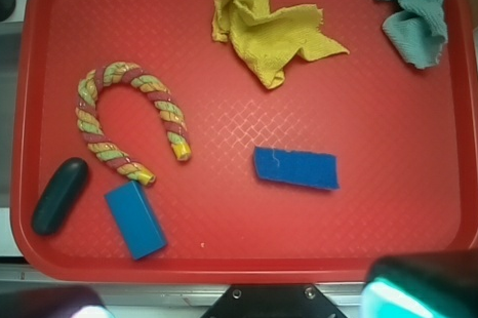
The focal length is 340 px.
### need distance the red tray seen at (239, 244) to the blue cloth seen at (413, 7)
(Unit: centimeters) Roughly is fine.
Close to 26 cm.

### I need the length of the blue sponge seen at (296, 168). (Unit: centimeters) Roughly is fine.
7 cm end to end.

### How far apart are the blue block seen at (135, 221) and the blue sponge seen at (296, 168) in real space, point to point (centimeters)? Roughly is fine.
~14 cm

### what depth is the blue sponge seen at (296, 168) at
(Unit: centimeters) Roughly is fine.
Depth: 28 cm.

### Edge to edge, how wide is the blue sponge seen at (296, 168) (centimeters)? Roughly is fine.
I'd estimate 3 cm.

